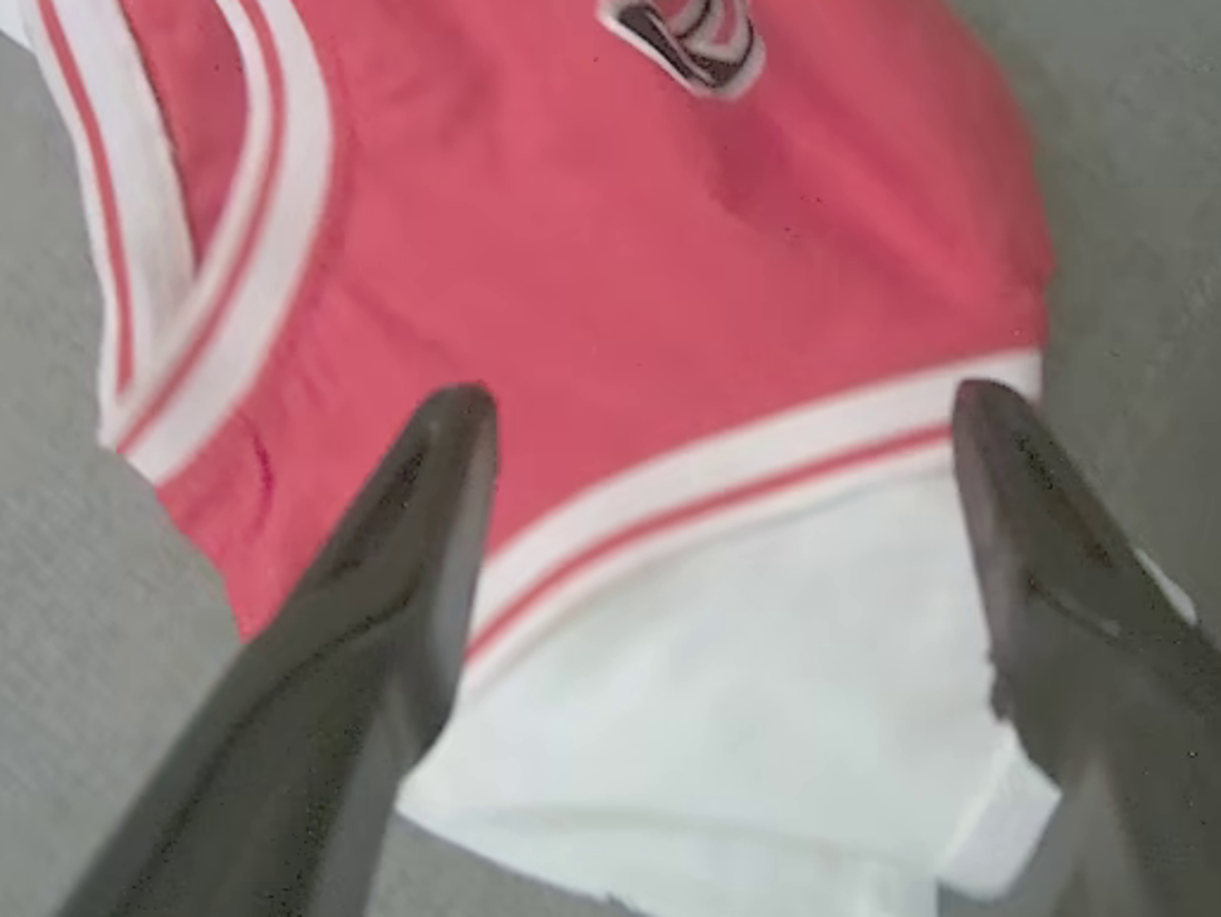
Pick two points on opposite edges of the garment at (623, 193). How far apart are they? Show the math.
Actual span ≈ 19.7 cm
Edge pixels: (99, 360), (996, 76)
Apparent span = √((996 − 99)² + (360 − 76)²) = 941 px
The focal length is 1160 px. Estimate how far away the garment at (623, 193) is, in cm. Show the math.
Distance from the camera = focal length × actual span / apparent span = 1160 × 19.7 / 941 = 24.3 cm
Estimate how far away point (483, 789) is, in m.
0.216
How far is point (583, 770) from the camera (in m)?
0.212
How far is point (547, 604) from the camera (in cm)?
21.6
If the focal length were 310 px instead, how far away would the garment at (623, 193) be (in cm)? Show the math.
Distance from the camera = focal length × actual span / apparent span = 310 × 19.7 / 941 = 6.5 cm
